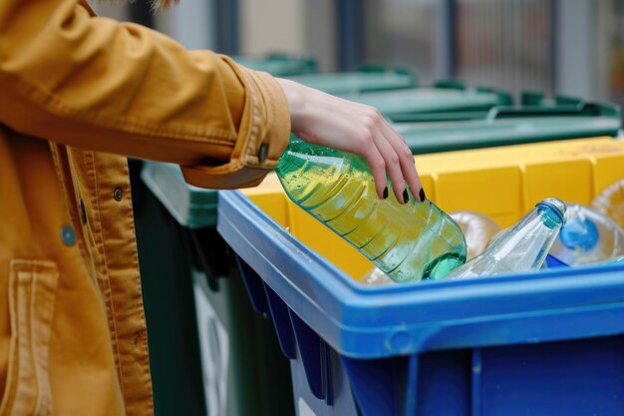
Tell me how wide the plastic bottle in bin at pixel (370, 215) is.
0.08 meters

Compute the real length of the jacket cuff at pixel (250, 137).
0.12 meters

Find the depth of the plastic bottle in bin at pixel (370, 215).
1.91 meters

